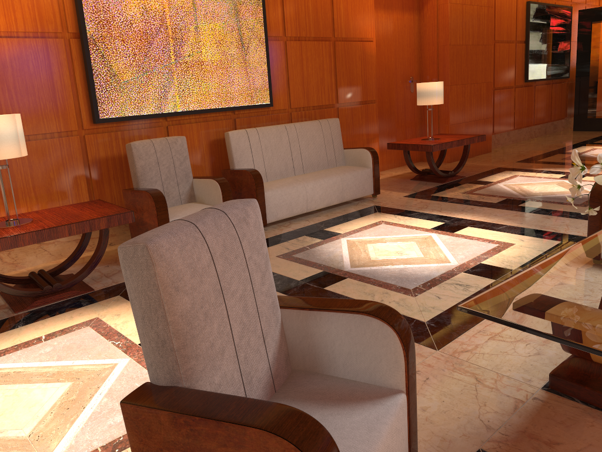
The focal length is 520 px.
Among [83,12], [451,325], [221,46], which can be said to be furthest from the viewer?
[221,46]

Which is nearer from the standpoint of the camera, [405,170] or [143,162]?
[143,162]

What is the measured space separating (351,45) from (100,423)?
5.52 metres

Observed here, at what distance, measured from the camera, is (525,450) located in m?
1.85

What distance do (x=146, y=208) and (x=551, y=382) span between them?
310cm

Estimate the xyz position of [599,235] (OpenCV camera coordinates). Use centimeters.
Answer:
(149, 15, 260)

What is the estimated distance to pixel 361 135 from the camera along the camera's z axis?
6.94m

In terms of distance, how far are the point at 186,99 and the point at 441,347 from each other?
11.6 feet

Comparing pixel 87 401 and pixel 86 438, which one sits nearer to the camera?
pixel 86 438

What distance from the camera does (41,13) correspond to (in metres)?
4.17

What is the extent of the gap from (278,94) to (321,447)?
16.8ft

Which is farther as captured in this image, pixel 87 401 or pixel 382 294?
pixel 382 294

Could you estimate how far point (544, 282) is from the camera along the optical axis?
207 centimetres

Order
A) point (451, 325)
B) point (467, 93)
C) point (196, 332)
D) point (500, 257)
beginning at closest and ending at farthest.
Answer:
1. point (196, 332)
2. point (451, 325)
3. point (500, 257)
4. point (467, 93)

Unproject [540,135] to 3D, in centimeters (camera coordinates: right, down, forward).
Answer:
(495, -145, 1077)

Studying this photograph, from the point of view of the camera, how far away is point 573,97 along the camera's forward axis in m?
11.6

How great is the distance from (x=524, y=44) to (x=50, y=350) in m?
9.63

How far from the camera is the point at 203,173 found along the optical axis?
5.36 meters

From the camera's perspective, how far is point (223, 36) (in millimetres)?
5269

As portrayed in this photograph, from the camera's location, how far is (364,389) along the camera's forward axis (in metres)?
1.64

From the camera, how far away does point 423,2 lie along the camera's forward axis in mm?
7982

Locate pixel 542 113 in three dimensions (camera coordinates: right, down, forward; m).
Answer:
(4.93, -1.87, 10.62)

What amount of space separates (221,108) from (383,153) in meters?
3.27
